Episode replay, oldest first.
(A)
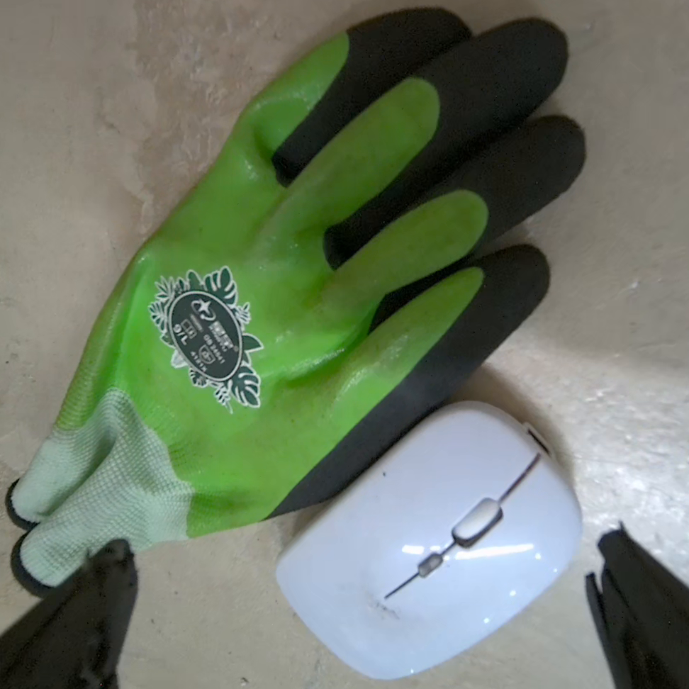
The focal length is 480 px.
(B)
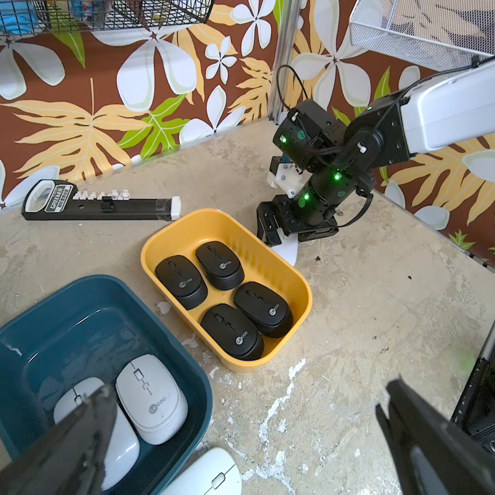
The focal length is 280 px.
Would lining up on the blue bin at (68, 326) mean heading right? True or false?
false
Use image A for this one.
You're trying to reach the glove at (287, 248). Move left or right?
left
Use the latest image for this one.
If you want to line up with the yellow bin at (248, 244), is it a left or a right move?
left
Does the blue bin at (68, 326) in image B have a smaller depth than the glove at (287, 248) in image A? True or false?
false
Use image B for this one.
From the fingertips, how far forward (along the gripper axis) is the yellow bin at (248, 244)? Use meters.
0.356
